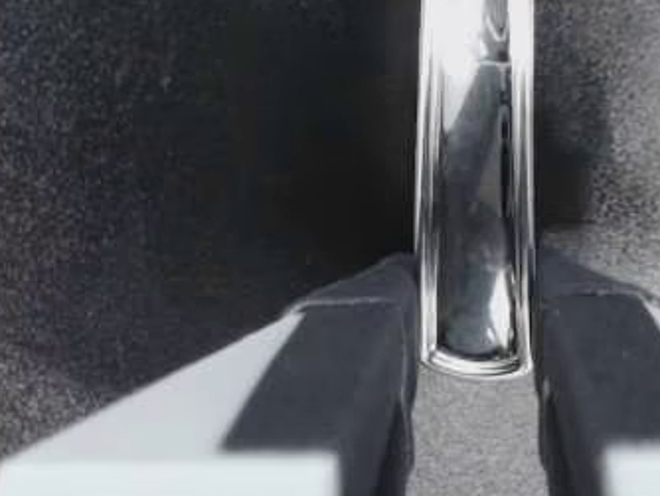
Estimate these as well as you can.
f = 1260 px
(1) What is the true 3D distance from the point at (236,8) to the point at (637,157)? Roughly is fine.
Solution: 56 millimetres
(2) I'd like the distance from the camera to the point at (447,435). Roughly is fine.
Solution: 181 millimetres
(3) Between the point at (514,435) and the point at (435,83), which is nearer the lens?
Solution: the point at (435,83)
